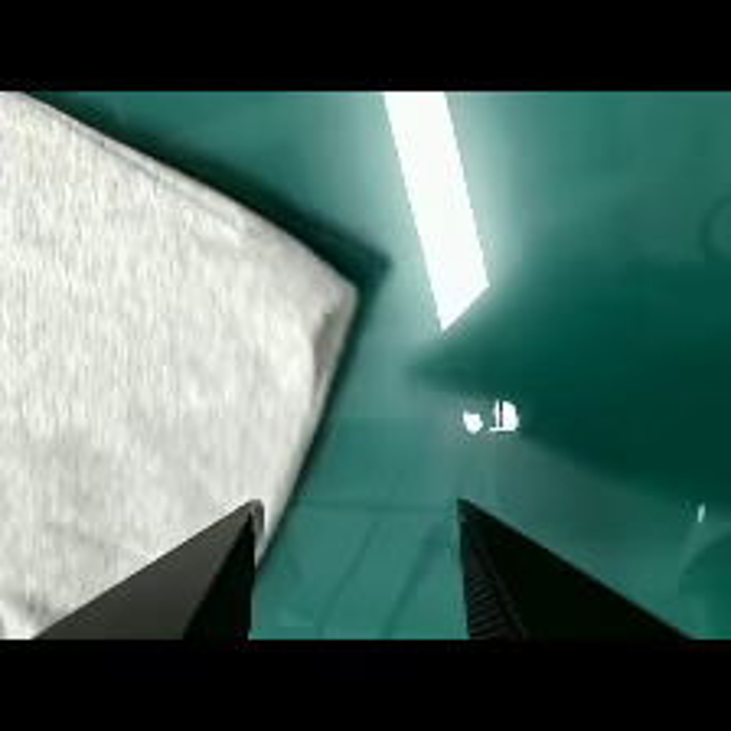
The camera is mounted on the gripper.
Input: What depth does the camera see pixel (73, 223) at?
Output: 19.3 cm
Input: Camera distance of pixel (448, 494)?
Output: 17.5 cm
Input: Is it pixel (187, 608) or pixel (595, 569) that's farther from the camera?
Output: pixel (595, 569)
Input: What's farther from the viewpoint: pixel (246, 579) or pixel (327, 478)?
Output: pixel (327, 478)
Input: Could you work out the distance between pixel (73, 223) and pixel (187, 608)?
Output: 11.9 cm
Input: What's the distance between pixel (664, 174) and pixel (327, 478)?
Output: 10.2 cm
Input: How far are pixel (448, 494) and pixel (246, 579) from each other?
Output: 5.3 cm
